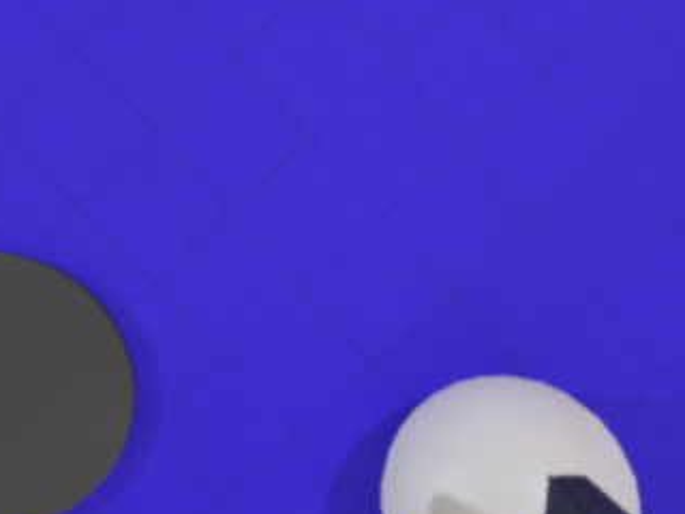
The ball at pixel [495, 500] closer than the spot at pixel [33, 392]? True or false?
True

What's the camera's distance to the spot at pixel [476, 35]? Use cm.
20.1 cm

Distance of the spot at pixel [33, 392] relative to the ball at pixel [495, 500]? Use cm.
14.0 cm

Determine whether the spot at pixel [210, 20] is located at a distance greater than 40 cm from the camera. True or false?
False

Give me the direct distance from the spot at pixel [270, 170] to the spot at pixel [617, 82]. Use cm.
10.9 cm

